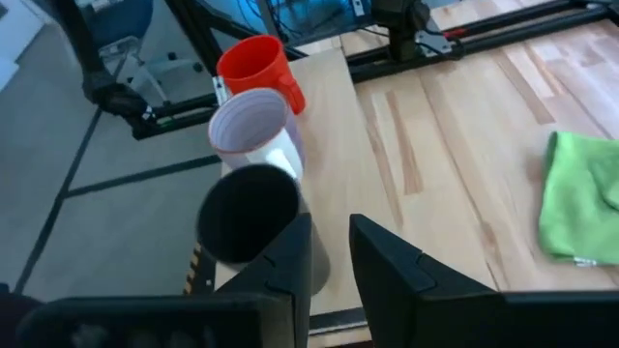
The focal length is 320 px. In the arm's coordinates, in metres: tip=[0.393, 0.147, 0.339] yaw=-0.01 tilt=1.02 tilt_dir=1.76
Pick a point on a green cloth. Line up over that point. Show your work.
Green cloth: at (578, 216)
Going straight down, the gripper lands: below the image
Gap right in the image ≈ 0.242 m
Gap up in the image ≈ 0.142 m
Image right, in the arm's axes = (cos(yaw), sin(yaw)) = (cos(-0.01), sin(-0.01)) = (1.000, -0.010)
Image up, in the arm's axes = (-sin(yaw), cos(yaw)) = (0.010, 1.000)
Move = gap right * image right + gap up * image up = 0.242 * (1.000, -0.010) + 0.142 * (0.010, 1.000) = (0.243, 0.140) m
Target = tip + move = (0.393, 0.147) + (0.243, 0.140) = (0.636, 0.287) m
Distance to move = sqrt(0.243^2 + 0.140^2) = 0.280 m
Lined up already (within 0.02 m)? 0.280 >= 0.02, so no
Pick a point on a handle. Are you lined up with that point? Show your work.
Handle: at (288, 86)
Going straight down, the gripper lands: below the image
Gap right in the image ≈ -0.079 m
Gap up in the image ≈ 0.261 m
Image right, in the arm's axes = (cos(yaw), sin(yaw)) = (cos(-0.01), sin(-0.01)) = (1.000, -0.010)
Image up, in the arm's axes = (-sin(yaw), cos(yaw)) = (0.010, 1.000)
Move = gap right * image right + gap up * image up = -0.079 * (1.000, -0.010) + 0.261 * (0.010, 1.000) = (-0.076, 0.262) m
Target = tip + move = (0.393, 0.147) + (-0.076, 0.262) = (0.317, 0.409) m
Distance to move = sqrt((-0.076)^2 + 0.262^2) = 0.273 m
Lined up (within 0.02 m)? 0.273 >= 0.02, so no
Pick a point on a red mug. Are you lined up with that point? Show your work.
Red mug: at (252, 64)
Going straight down, the gripper lands: below the image
Gap right in the image ≈ -0.127 m
Gap up in the image ≈ 0.311 m
Image right, in the arm's axes = (cos(yaw), sin(yaw)) = (cos(-0.01), sin(-0.01)) = (1.000, -0.010)
Image up, in the arm's axes = (-sin(yaw), cos(yaw)) = (0.010, 1.000)
Move = gap right * image right + gap up * image up = -0.127 * (1.000, -0.010) + 0.311 * (0.010, 1.000) = (-0.124, 0.312) m
Target = tip + move = (0.393, 0.147) + (-0.124, 0.312) = (0.269, 0.459) m
Distance to move = sqrt((-0.124)^2 + 0.312^2) = 0.336 m
Lined up (within 0.02 m)? 0.336 >= 0.02, so no
